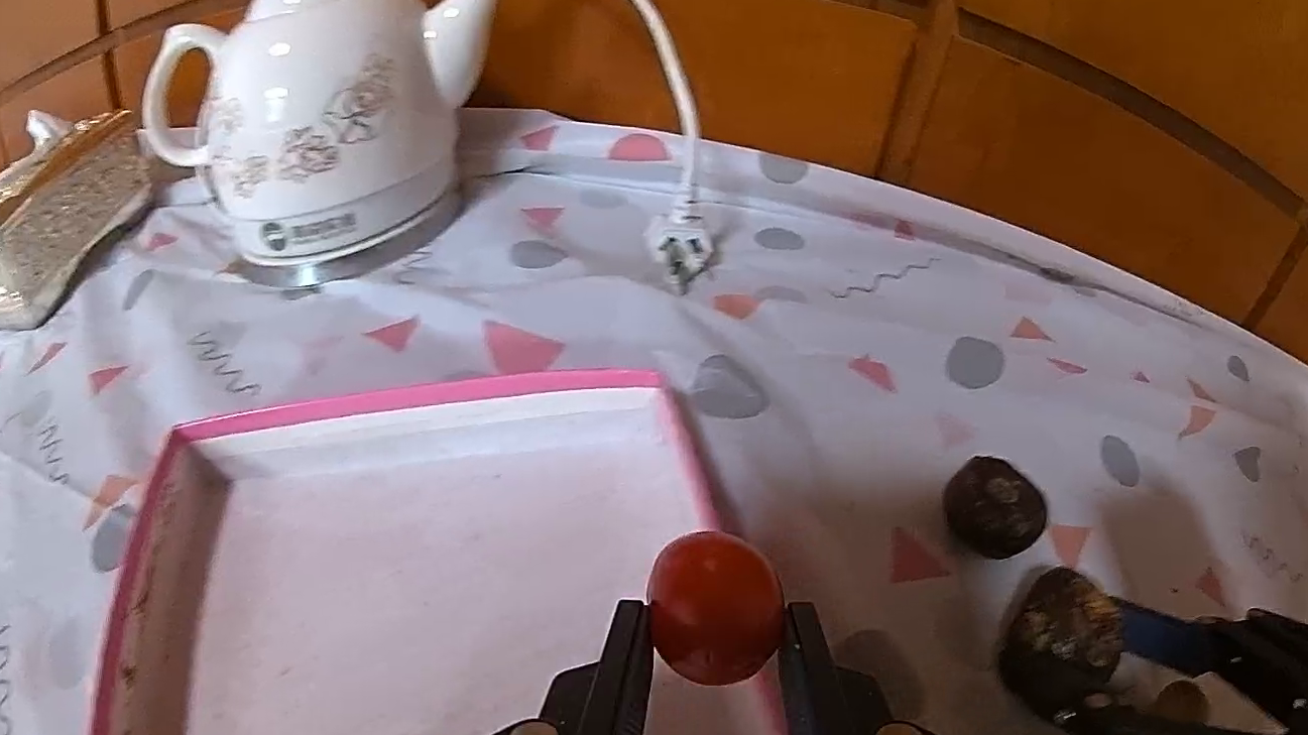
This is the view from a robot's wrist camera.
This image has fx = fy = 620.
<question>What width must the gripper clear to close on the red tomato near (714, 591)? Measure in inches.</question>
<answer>1.0</answer>
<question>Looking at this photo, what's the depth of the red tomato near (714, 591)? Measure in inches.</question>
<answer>4.3</answer>
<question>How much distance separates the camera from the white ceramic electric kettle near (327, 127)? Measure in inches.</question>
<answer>8.6</answer>
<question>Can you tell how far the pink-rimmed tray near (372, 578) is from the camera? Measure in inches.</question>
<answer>6.7</answer>
